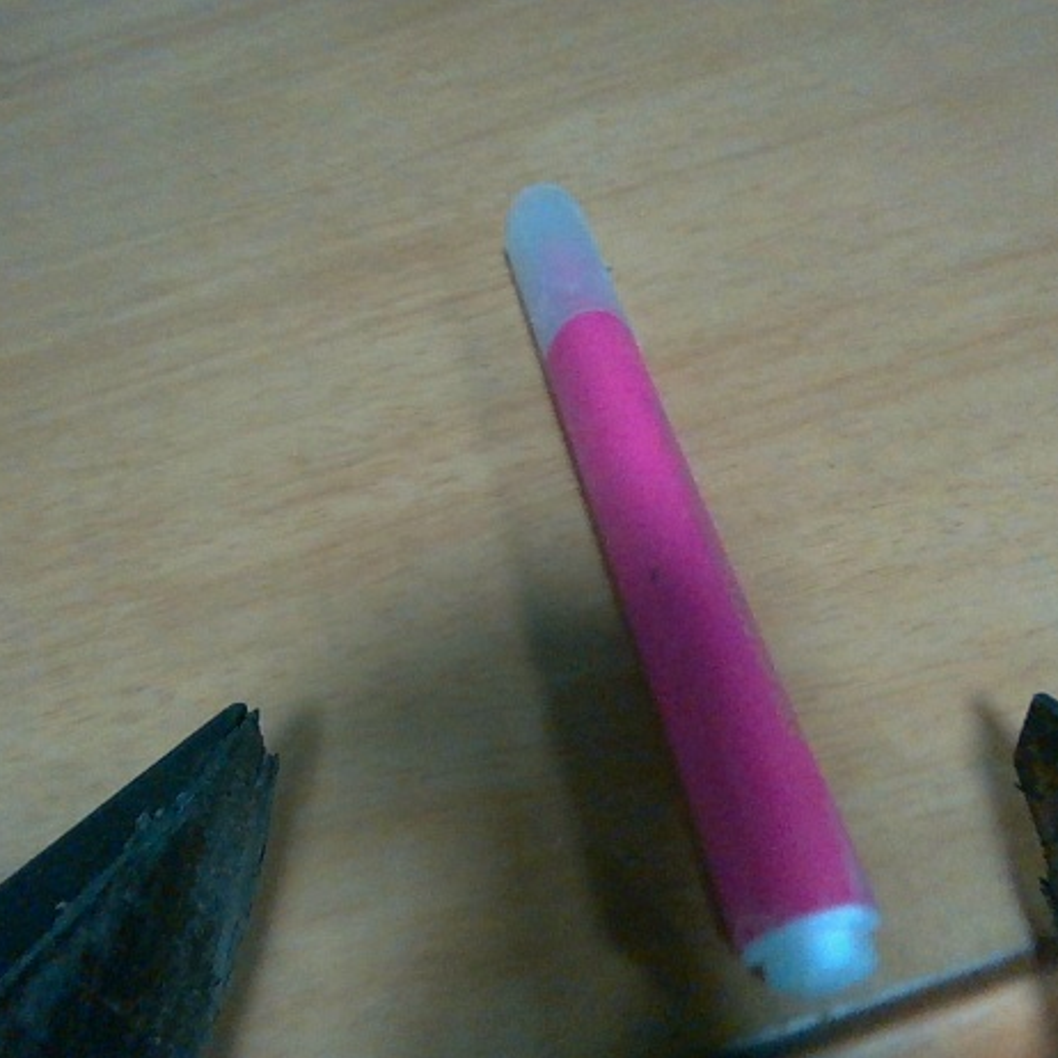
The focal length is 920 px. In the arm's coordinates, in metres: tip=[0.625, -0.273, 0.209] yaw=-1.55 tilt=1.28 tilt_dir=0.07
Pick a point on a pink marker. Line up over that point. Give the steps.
Pink marker: at (795, 901)
Going straight down, the gripper lands at: (627, 814)
Error right in the picture ~ 0.017 m
Error up in the picture ~ -0.015 m
Picture right, in the arm's axes = (cos(yaw), sin(yaw)) = (cos(-1.55), sin(-1.55)) = (0.021, -1.000)
Picture up, in the arm's axes = (-sin(yaw), cos(yaw)) = (1.000, 0.021)
Move = error right * picture right + error up * picture up = 0.017 * (0.021, -1.000) + (-0.015) * (1.000, 0.021) = (-0.015, -0.017) m
Goal = tip + move = (0.625, -0.273) + (-0.015, -0.017) = (0.610, -0.290) m
Length of the move = sqrt((-0.015)**2 + (-0.017)**2) = 0.023 m
Lined up already (within 0.02 m)? 0.023 >= 0.02, so no
